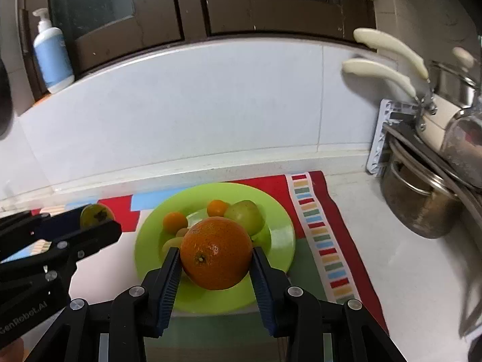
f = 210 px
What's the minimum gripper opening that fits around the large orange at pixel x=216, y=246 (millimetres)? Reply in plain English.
Edge to edge, the large orange at pixel x=216, y=246 spans 38 mm.
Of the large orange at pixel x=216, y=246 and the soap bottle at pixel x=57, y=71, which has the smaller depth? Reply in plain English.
Between the large orange at pixel x=216, y=246 and the soap bottle at pixel x=57, y=71, the one that comes first in depth is the large orange.
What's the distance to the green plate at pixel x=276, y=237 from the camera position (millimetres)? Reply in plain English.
In this image, the depth of the green plate at pixel x=276, y=237 is roughly 263 mm.
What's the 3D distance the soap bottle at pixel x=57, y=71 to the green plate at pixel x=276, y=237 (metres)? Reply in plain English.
The distance separating the soap bottle at pixel x=57, y=71 and the green plate at pixel x=276, y=237 is roughly 0.459 m.
